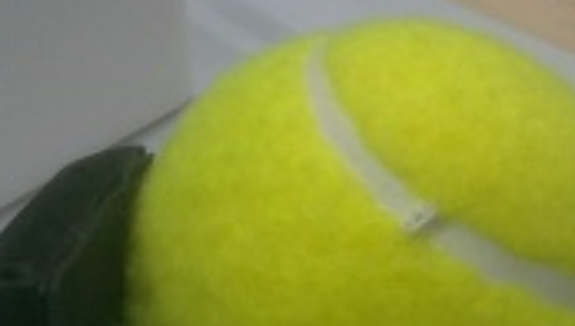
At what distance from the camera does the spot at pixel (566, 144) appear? 77 mm
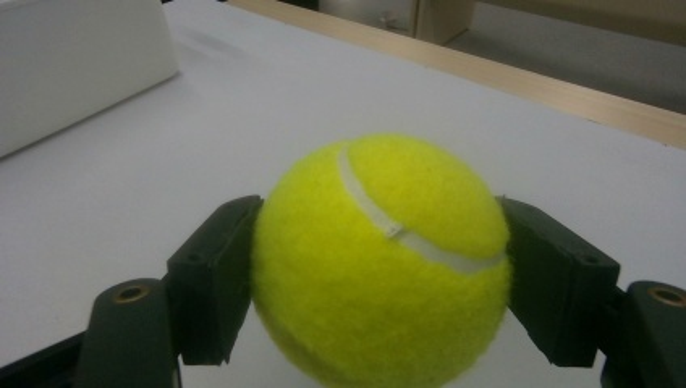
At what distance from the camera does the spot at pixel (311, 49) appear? 387 mm
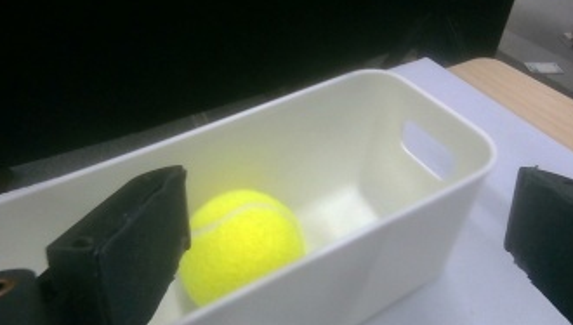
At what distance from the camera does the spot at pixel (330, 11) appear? 1167 mm
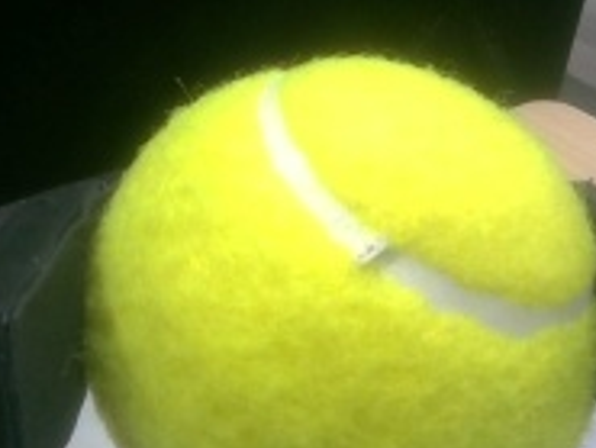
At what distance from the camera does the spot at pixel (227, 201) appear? 74 mm
